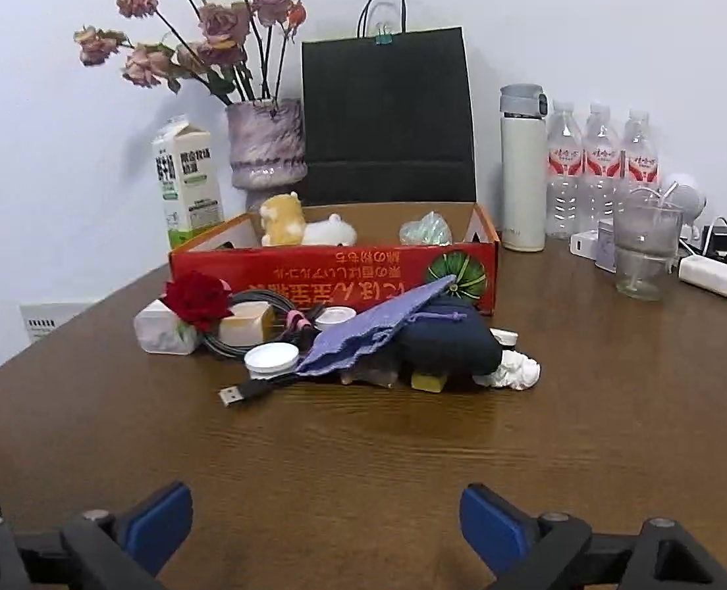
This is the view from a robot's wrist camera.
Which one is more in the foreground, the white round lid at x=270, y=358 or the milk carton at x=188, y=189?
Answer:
The white round lid is the nearer one.
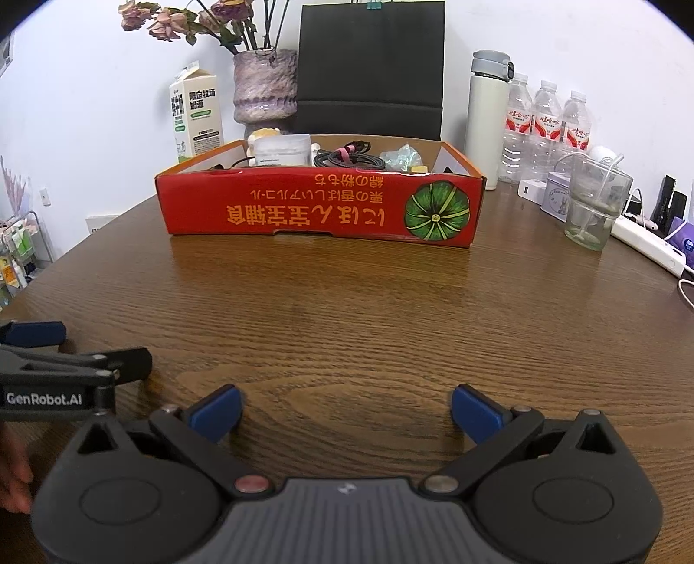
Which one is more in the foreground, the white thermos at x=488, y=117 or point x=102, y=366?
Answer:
Point x=102, y=366 is the nearer one.
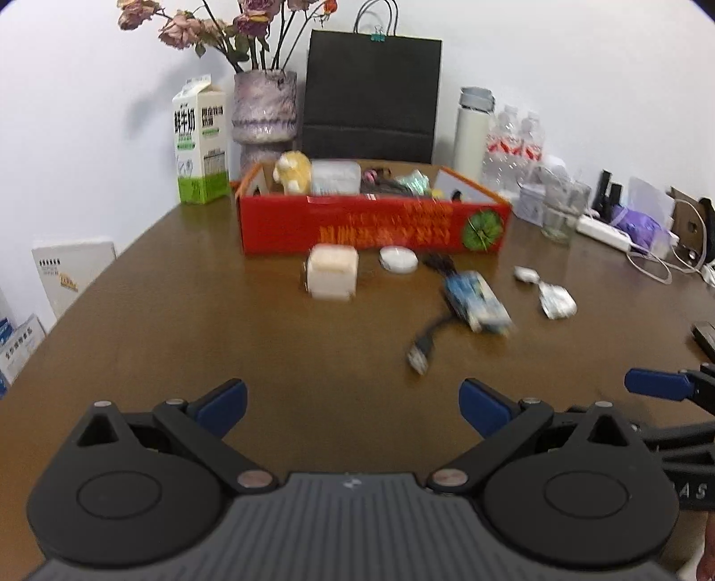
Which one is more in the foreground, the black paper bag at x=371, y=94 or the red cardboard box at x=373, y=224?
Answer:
The red cardboard box is the nearer one.
